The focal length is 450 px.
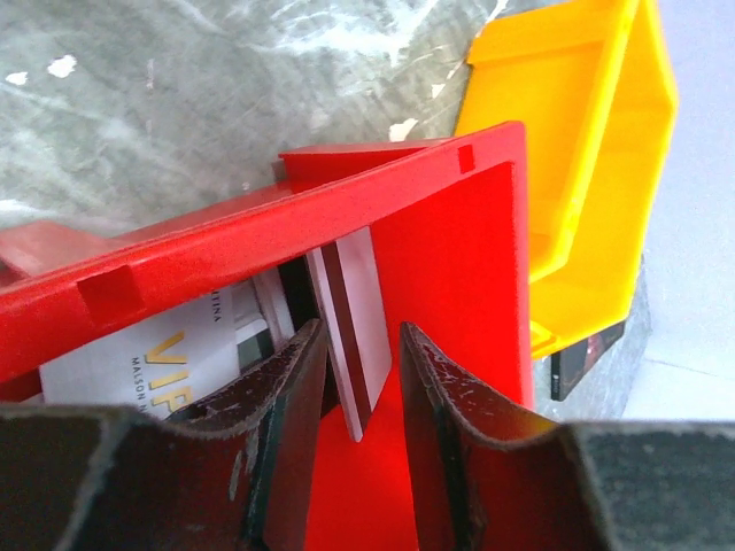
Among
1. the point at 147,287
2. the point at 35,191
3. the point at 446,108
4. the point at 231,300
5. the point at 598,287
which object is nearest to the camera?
the point at 147,287

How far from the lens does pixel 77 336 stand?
6.6 centimetres

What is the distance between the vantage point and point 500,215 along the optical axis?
143 mm

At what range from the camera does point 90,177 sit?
0.409 ft

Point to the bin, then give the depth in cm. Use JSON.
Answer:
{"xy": [230, 247], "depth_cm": 7.9}

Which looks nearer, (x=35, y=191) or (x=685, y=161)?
(x=35, y=191)

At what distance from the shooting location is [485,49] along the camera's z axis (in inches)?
9.02

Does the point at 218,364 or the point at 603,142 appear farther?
the point at 603,142

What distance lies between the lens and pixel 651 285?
61.5 centimetres

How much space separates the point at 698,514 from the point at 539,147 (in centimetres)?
18.6

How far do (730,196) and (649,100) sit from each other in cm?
27.6

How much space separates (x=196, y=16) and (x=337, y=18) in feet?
0.195

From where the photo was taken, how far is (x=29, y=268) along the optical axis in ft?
0.307

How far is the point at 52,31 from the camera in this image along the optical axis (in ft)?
0.373

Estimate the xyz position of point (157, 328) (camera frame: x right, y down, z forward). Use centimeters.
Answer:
(-6.1, 1.5, 13.0)

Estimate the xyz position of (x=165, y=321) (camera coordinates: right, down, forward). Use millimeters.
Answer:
(-59, 13, 132)

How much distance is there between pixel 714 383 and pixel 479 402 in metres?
0.759

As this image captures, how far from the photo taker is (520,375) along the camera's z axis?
164 millimetres
